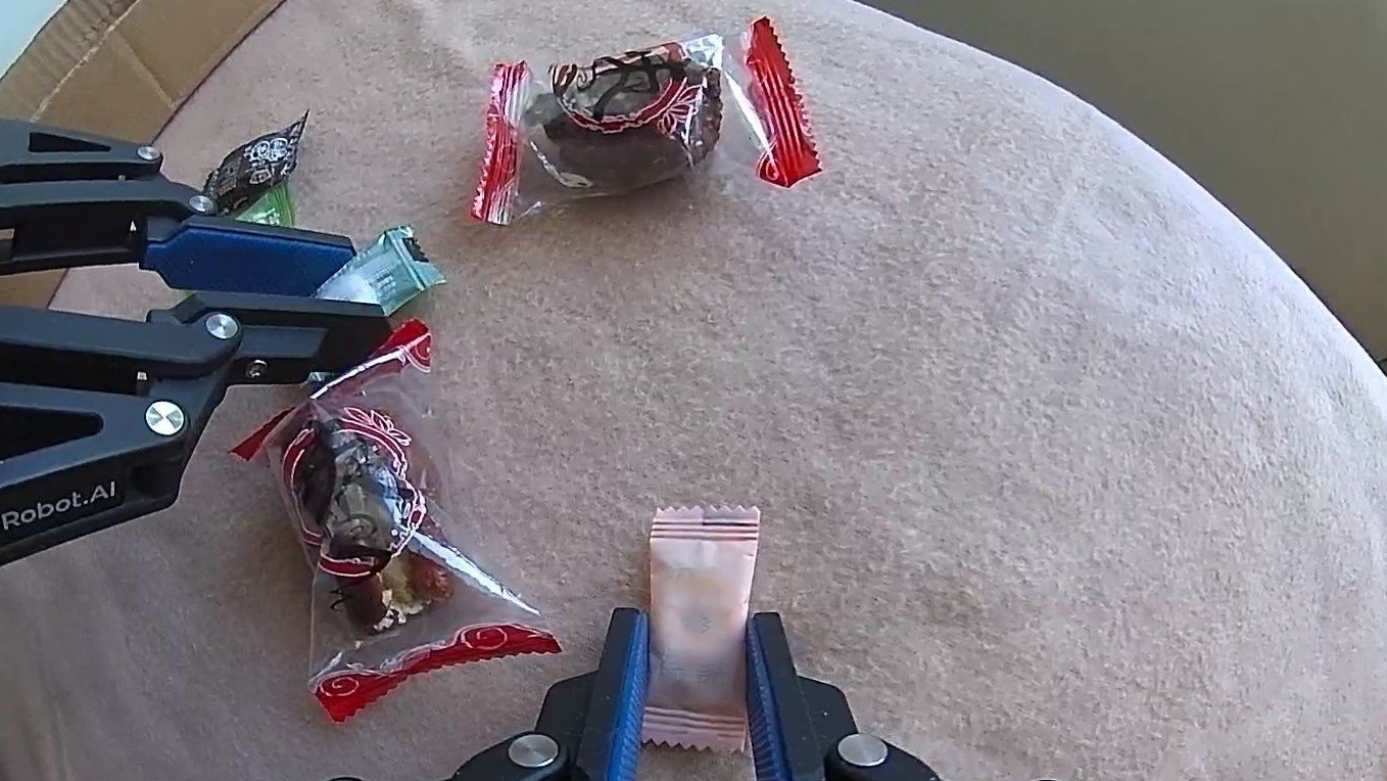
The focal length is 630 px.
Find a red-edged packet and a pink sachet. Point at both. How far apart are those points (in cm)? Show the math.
Red-edged packet: pixel (408, 598), depth ≈ 11.0 cm
Pink sachet: pixel (703, 551), depth ≈ 12.1 cm
Gap across the image ≈ 5.7 cm
Depth gap = 12.1 - 11.0 = 1.1 cm
Total distance = sqrt(gap across the image^2 + depth gap^2) = sqrt(5.7^2 + 1.1^2) = 5.8 cm
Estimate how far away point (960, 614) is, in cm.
12.4
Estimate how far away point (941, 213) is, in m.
0.149
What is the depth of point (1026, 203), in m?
0.149
